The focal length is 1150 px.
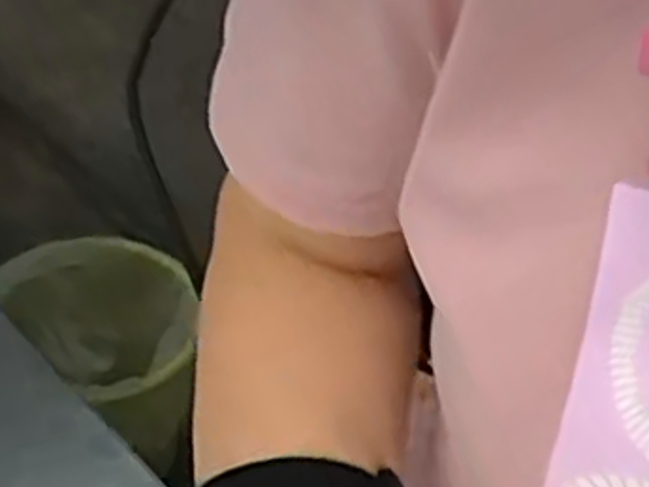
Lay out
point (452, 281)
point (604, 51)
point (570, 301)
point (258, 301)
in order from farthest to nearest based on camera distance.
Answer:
point (258, 301) → point (452, 281) → point (570, 301) → point (604, 51)

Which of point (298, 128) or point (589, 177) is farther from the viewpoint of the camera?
point (298, 128)

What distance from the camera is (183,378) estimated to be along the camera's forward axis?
4.416ft

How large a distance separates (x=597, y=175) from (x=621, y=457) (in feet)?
0.220

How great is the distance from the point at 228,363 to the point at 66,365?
1.157 metres

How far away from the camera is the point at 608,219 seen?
244 mm

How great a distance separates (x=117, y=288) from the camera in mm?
1468

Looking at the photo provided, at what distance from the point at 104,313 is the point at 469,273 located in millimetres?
1247

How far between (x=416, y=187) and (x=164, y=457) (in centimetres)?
109.3

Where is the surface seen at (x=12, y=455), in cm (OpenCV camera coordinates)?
(-14.9, 10.1, 54.0)

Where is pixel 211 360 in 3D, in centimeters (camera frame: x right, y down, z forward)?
(-3.8, 3.9, 38.4)

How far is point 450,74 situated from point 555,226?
0.137 ft

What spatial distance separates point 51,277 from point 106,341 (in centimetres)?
11.9

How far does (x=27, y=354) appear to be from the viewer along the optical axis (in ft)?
2.012

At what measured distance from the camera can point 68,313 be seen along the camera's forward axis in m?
1.465

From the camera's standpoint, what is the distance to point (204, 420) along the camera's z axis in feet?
1.247

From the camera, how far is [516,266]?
265mm

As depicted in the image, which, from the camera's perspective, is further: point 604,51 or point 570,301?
point 570,301

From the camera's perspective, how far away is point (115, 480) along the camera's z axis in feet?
1.759

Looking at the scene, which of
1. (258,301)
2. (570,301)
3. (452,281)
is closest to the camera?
(570,301)

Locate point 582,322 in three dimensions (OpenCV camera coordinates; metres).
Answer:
(0.058, 0.018, 0.261)

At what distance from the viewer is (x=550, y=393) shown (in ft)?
0.908
